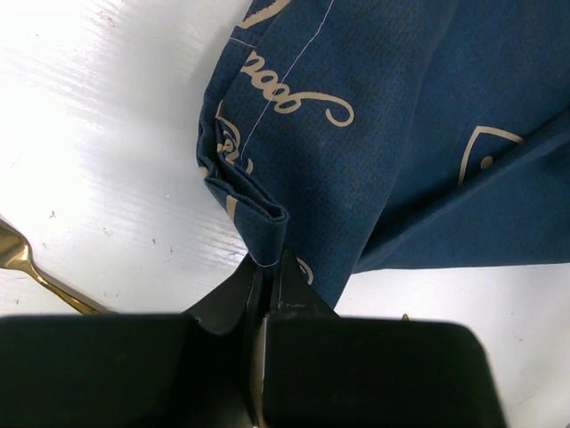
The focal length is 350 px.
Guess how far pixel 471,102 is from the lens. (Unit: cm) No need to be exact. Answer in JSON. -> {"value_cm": 23}
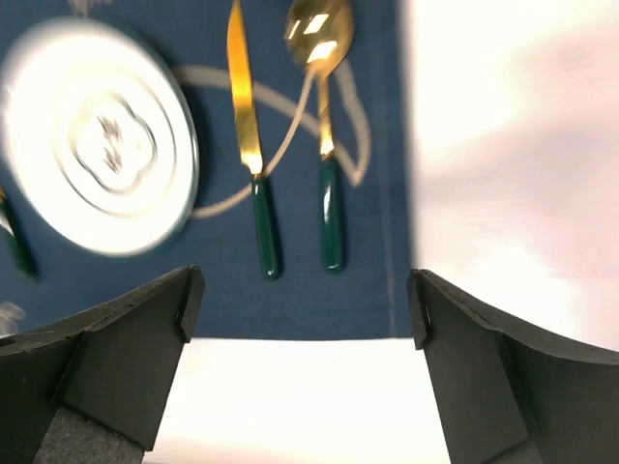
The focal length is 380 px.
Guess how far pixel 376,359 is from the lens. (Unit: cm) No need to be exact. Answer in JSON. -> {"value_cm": 30}
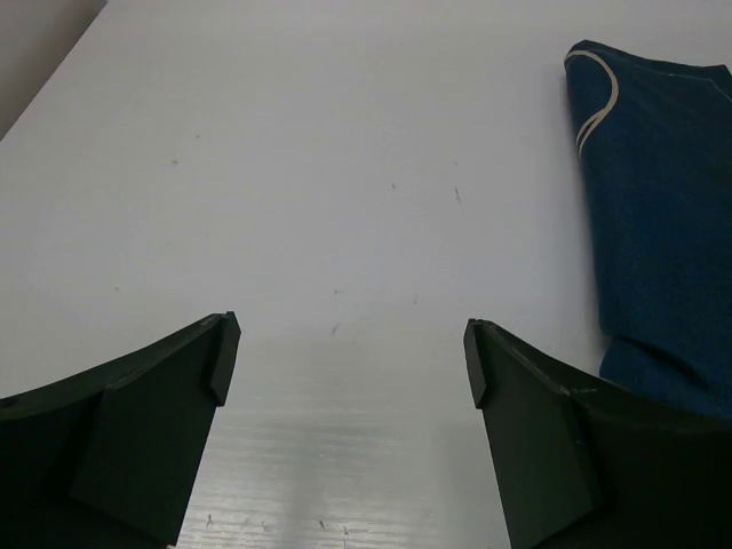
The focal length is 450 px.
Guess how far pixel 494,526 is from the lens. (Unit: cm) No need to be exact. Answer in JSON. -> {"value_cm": 19}
